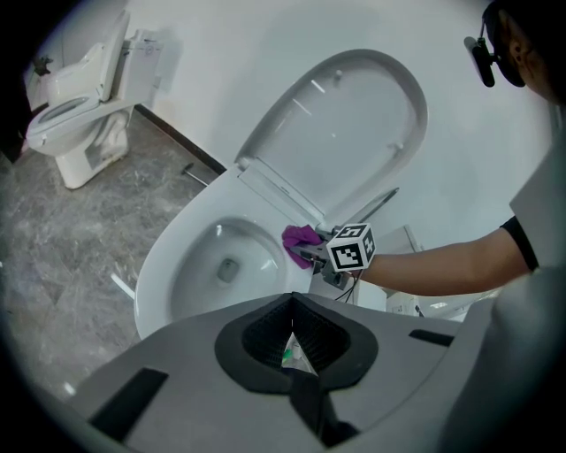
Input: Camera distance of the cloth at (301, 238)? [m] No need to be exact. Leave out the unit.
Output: 0.32
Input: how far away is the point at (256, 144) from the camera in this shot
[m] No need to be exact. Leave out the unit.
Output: 0.37
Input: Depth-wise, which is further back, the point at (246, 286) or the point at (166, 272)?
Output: point at (246, 286)
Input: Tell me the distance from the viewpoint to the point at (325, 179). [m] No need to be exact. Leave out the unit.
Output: 0.40
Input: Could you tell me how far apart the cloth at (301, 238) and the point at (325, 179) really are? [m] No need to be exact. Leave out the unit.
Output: 0.22
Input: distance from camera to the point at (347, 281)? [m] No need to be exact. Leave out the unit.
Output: 0.32
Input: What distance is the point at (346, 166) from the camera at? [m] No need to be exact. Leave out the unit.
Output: 0.37
